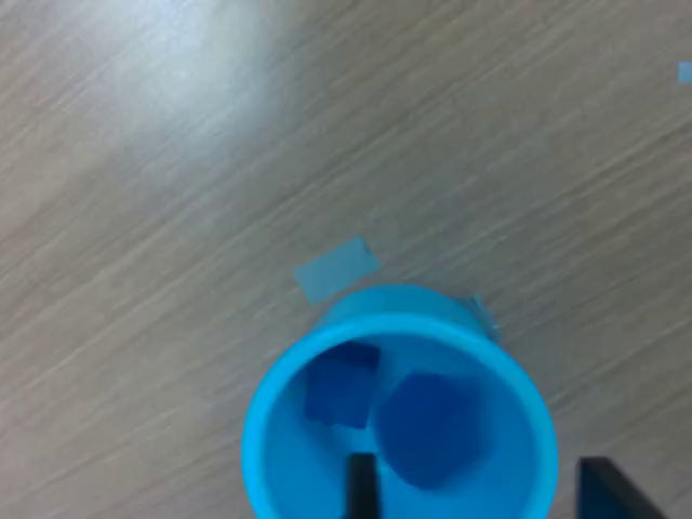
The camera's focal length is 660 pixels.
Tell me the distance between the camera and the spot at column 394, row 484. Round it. 28 cm
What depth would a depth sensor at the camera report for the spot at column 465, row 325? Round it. 21 cm
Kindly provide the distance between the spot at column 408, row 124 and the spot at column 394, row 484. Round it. 15 cm
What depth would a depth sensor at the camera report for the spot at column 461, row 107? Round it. 26 cm
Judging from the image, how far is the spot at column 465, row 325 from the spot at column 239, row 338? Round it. 11 cm
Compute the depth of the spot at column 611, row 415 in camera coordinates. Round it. 28 cm
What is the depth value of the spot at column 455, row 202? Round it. 26 cm
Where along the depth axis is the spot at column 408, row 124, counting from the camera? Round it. 26 cm
